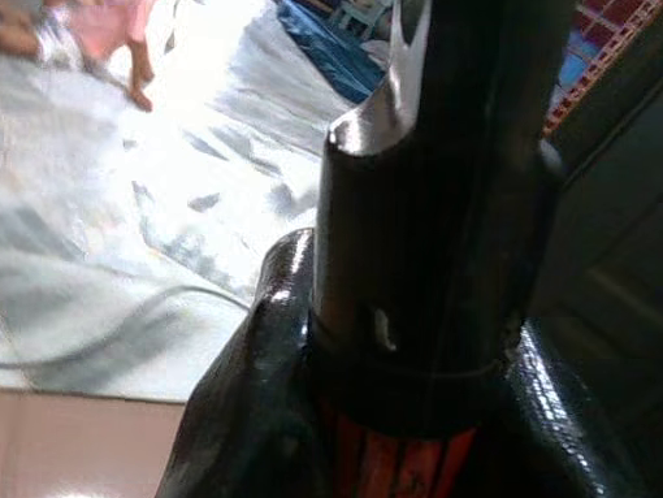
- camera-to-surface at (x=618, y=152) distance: 878 mm
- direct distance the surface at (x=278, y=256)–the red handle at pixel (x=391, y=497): 36 mm
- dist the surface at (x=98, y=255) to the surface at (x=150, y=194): 300 mm
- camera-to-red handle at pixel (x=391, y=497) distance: 64 mm
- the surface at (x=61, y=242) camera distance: 1130 mm
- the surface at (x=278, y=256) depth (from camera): 80 mm
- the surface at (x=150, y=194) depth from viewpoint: 1412 mm
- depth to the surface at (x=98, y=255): 1160 mm
